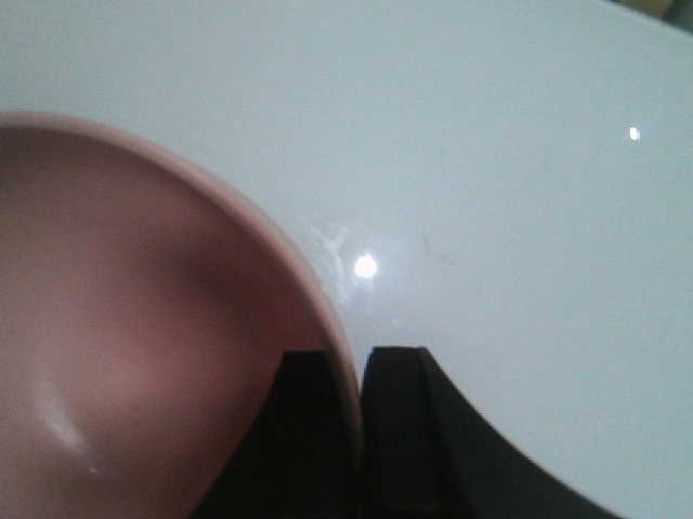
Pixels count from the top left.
(1) From where the camera stands, is point <336, 75> or point <177, 356> closer?
Solution: Point <177, 356>.
(2) How far away from the viewer does point <46, 72> sit?
Solution: Roughly 44.7 cm.
(3) Camera distance of point <213, 490>?
Solution: Roughly 7.3 cm.
(4) Seen from the camera, which is farther off, point <169, 177> or point <539, 203>?
Solution: Point <539, 203>.
(5) Point <174, 396> — depth?
Solution: Roughly 16.6 cm.
